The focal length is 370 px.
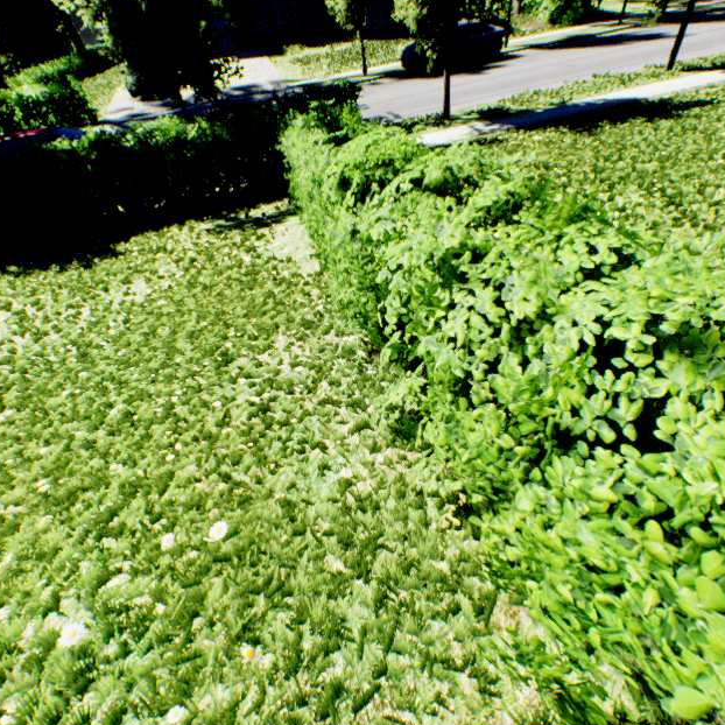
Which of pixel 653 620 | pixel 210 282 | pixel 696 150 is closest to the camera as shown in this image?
pixel 653 620

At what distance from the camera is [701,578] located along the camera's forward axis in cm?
61

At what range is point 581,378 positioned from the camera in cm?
124

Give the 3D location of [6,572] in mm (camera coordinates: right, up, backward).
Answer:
(-2040, -1206, -2118)

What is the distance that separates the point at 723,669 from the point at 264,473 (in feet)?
7.48

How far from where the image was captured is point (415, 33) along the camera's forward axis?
33.5 ft

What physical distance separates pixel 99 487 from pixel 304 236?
4792 mm

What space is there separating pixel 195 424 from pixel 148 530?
2.88 ft

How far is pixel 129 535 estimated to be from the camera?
7.29 ft

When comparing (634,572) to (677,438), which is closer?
(634,572)

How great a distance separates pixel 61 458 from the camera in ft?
9.60

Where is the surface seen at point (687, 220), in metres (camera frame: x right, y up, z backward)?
(3.93, 1.71, -4.55)

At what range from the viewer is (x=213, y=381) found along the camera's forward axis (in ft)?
11.1

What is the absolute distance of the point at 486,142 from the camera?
9.48m

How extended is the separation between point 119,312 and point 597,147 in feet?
31.4

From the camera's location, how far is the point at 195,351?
3.81 m

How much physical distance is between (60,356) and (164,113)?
20854mm

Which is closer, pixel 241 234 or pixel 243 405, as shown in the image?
pixel 243 405

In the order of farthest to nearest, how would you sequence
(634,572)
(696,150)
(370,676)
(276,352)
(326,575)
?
(696,150)
(276,352)
(326,575)
(370,676)
(634,572)

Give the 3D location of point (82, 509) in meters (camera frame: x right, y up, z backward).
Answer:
(-1.83, -0.96, -2.42)

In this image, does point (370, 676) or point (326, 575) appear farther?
point (326, 575)

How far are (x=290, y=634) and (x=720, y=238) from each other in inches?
88.7

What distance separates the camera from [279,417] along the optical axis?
115 inches
